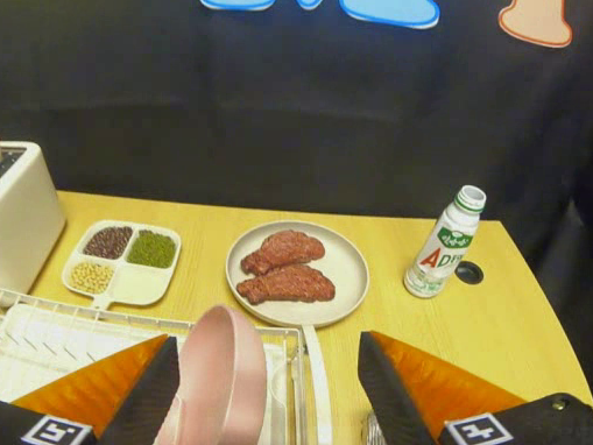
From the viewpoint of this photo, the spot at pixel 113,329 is 0.40 meters away.
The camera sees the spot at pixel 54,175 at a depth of 0.60 meters.
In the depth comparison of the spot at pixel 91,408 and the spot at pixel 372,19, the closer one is the spot at pixel 91,408.
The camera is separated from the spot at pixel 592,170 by 0.66 meters.
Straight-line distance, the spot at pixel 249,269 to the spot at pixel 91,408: 0.43 meters.
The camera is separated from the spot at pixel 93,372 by 0.11 meters.
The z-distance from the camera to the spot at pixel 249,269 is 0.51 meters.
